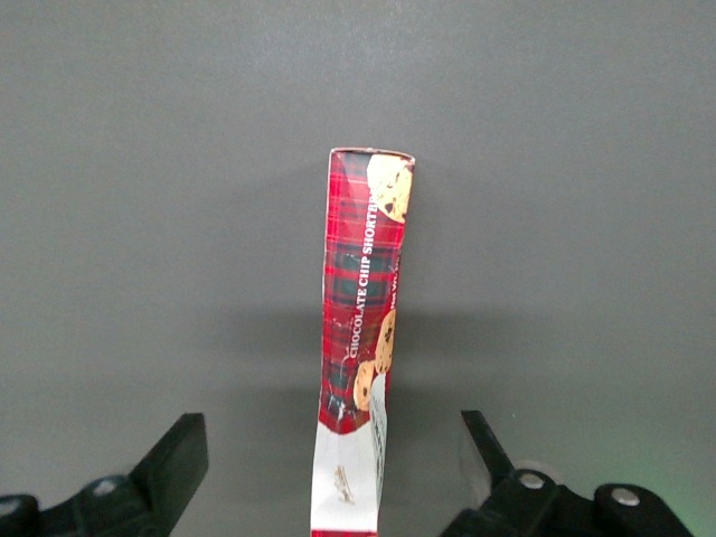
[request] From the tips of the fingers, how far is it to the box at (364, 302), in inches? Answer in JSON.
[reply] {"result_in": 2.9}
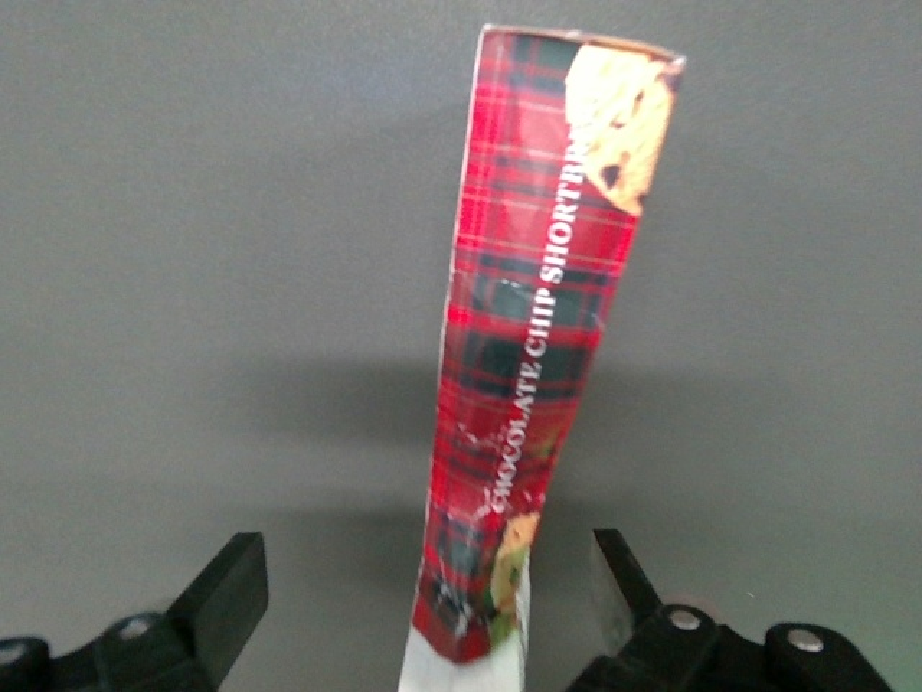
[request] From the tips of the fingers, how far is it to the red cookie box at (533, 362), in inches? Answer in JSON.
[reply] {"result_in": 2.6}
